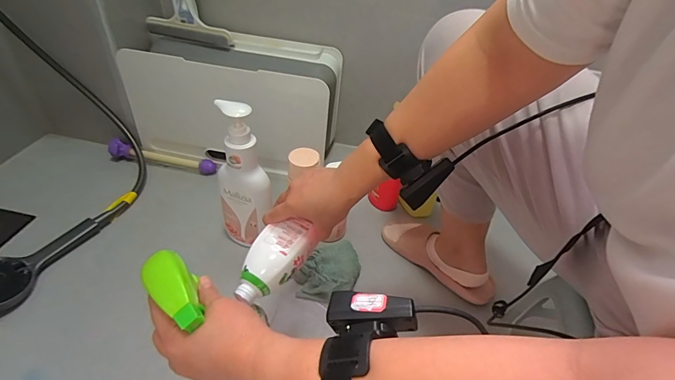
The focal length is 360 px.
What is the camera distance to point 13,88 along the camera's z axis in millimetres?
865

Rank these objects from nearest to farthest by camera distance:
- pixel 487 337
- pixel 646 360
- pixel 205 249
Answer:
pixel 646 360 < pixel 487 337 < pixel 205 249

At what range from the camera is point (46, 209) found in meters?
0.826

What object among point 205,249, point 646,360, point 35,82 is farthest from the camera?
point 35,82

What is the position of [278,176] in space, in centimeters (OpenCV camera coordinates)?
(-15.1, -3.4, 92.7)

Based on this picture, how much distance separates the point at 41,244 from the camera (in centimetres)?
77.7

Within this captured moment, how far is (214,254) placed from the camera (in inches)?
30.12

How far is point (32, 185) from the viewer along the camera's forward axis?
86.8cm

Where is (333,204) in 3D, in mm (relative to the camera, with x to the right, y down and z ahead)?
(-5, 18, 432)

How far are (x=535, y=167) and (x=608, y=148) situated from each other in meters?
0.184

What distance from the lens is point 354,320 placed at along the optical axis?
28.2 cm

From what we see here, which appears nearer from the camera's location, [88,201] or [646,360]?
[646,360]

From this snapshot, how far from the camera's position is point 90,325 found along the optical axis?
62.2 cm

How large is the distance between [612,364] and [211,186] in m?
0.877

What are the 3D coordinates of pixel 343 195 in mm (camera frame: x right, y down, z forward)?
(7, 6, 425)

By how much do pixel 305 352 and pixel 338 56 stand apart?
30.95 inches

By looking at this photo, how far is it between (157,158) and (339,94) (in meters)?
0.504

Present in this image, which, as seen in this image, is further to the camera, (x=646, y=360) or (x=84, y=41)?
(x=84, y=41)

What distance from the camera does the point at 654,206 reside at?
0.675ft

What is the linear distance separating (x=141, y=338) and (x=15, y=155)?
0.692 meters

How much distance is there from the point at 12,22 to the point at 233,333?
90.5cm

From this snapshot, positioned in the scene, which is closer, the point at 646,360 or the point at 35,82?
the point at 646,360

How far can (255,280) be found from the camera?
451 mm
